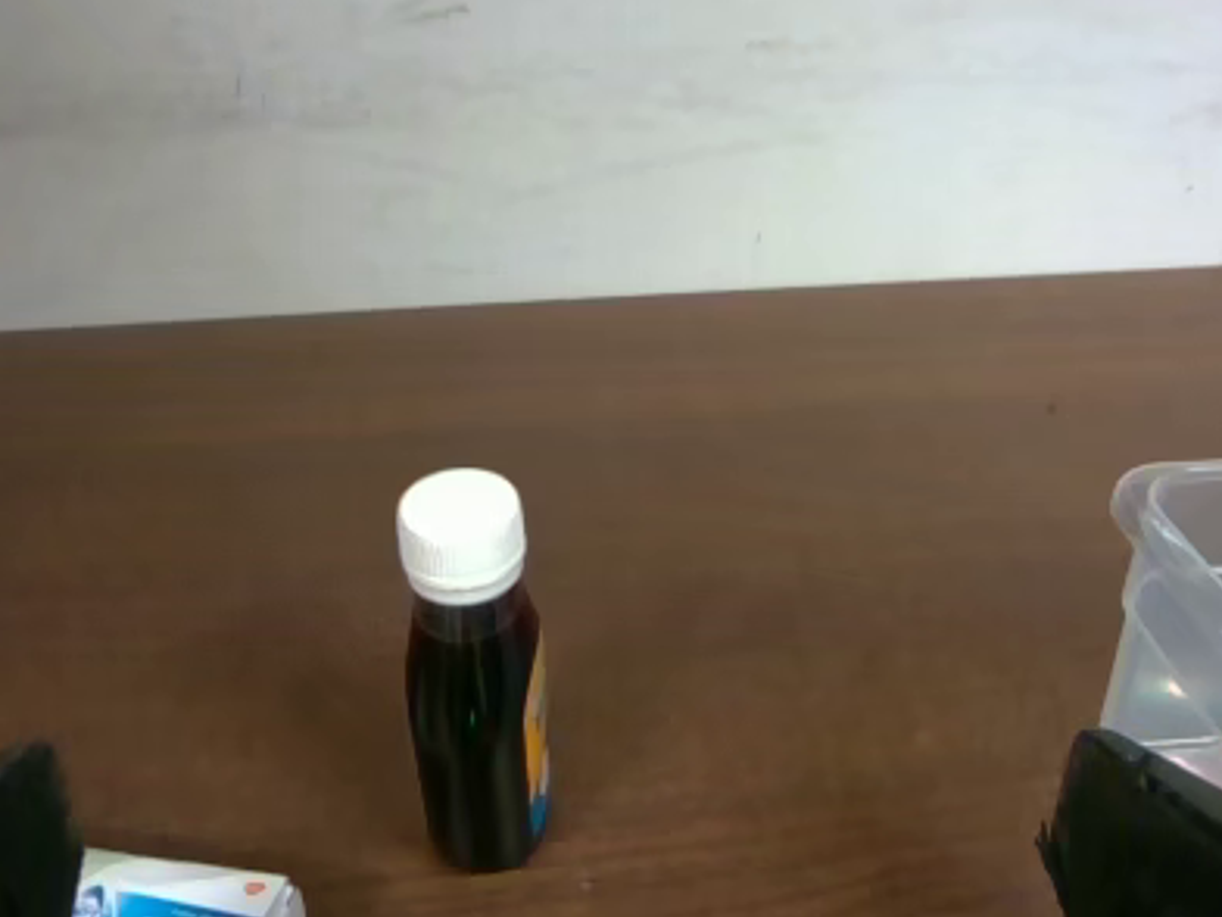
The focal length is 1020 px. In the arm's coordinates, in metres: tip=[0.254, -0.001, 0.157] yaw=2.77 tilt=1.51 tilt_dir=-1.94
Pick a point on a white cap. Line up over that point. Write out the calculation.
White cap: at (462, 534)
Going straight down, the gripper lands: below the image
Offset right in the image: about -0.027 m
Offset up in the image: about 0.128 m
Image right, in the arm's axes = (cos(yaw), sin(yaw)) = (cos(2.77), sin(2.77)) = (-0.932, 0.363)
Image up, in the arm's axes = (-sin(yaw), cos(yaw)) = (-0.363, -0.932)
Move = offset right * image right + offset up * image up = -0.027 * (-0.932, 0.363) + 0.128 * (-0.363, -0.932) = (-0.021, -0.129) m
New position = tip + move = (0.254, -0.001) + (-0.021, -0.129) = (0.233, -0.130) m
Length of the move = sqrt((-0.021)^2 + (-0.129)^2) = 0.131 m
Already lined up (within 0.02 m)? 0.131 >= 0.02, so no
